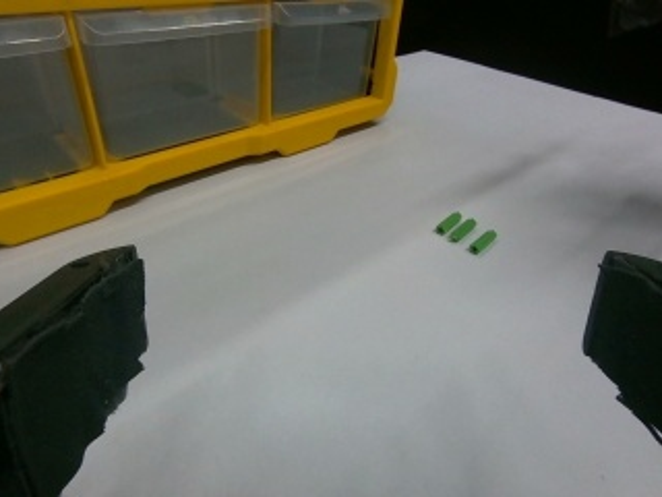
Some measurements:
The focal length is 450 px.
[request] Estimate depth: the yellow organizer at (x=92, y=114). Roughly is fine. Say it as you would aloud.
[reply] Twenty-four centimetres.
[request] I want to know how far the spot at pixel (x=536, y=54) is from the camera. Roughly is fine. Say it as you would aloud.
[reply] Fifty-nine centimetres.
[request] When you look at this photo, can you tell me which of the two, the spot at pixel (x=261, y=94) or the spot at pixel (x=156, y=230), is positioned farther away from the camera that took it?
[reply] The spot at pixel (x=261, y=94).
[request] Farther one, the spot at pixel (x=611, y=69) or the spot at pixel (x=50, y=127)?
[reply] The spot at pixel (x=611, y=69).
